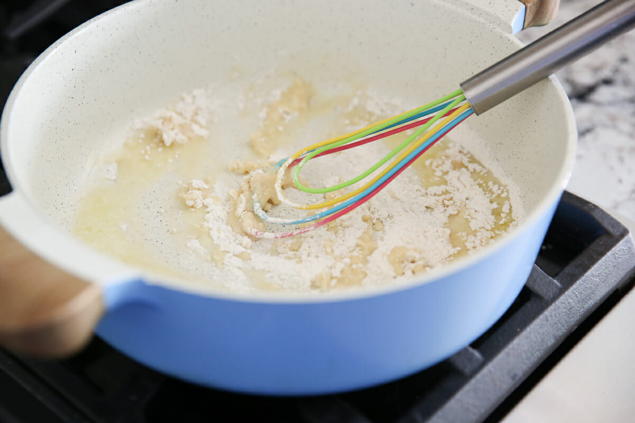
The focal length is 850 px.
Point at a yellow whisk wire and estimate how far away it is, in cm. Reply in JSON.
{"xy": [391, 164], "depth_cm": 39.8}
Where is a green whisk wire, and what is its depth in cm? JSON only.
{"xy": [371, 131], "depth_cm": 40.1}
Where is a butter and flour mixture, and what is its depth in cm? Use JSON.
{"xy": [222, 175], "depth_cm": 43.0}
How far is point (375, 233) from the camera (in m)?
0.395
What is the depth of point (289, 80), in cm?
47.0
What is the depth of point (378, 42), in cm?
44.8
